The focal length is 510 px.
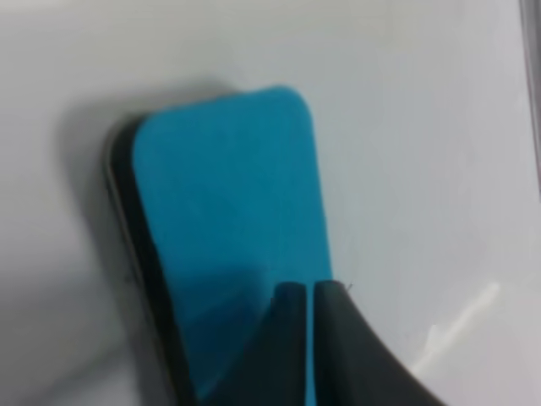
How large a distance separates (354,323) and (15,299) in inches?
3.32

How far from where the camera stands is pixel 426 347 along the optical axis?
25.6 centimetres

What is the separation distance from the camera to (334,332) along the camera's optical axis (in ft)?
0.31

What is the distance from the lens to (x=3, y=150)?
0.12 m

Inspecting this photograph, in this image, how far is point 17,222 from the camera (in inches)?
5.03

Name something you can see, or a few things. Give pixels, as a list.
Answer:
- eraser (227,211)

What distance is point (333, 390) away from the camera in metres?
0.08

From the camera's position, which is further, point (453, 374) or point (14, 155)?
point (453, 374)

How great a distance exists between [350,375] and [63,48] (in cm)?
10.9

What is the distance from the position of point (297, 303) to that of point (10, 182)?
0.250ft

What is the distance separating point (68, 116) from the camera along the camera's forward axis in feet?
0.44

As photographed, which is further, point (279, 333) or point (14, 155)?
point (14, 155)

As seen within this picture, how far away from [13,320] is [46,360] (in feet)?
0.04

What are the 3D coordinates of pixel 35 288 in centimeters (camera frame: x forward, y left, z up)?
(13.1, 6.1, -2.1)

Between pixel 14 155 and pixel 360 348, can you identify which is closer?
pixel 360 348

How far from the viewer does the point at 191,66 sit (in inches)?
6.30

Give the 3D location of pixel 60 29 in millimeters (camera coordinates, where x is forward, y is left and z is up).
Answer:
(134, 55, 46)

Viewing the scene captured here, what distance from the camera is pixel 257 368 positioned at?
0.278 ft
